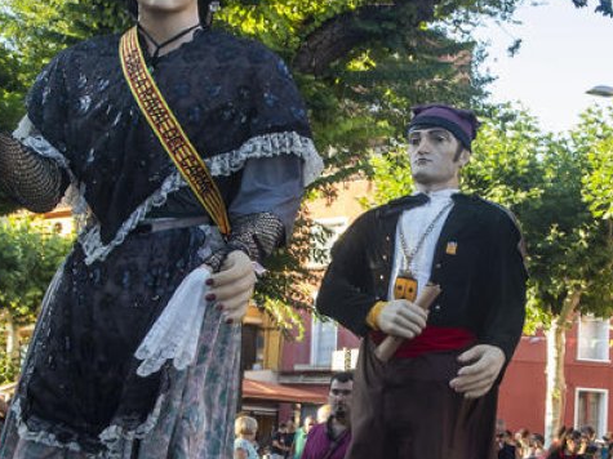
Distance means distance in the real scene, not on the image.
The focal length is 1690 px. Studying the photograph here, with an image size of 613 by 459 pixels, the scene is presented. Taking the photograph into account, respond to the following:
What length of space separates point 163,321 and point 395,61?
12902mm

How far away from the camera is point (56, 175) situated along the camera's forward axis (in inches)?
170

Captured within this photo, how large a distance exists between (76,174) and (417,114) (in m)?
2.62

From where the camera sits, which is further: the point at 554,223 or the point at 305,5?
the point at 554,223

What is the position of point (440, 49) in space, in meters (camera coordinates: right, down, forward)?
(1.35, -1.81, 16.99)

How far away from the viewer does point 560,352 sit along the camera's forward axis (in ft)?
135

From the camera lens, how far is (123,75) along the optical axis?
4307 mm

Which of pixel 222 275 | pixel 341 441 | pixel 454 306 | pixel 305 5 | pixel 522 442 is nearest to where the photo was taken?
pixel 222 275

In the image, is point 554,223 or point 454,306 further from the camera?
point 554,223

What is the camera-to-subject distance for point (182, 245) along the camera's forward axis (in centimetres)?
414

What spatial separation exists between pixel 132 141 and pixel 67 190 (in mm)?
267

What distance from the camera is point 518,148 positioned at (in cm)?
4146

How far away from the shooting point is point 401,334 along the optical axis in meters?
5.84

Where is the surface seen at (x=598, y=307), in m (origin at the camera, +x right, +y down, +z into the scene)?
(7.29, 1.95, 42.01)

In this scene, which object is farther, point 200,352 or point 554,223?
point 554,223

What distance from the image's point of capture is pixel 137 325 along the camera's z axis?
4.05 metres

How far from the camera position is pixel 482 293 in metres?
6.24

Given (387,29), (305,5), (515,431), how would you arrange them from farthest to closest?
(515,431)
(305,5)
(387,29)

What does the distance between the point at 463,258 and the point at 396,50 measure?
8.37 m

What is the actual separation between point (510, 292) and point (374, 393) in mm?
627

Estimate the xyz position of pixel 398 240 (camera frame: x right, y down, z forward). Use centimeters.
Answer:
(36, 4, 654)

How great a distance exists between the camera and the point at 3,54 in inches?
919

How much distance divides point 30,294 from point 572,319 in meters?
15.7
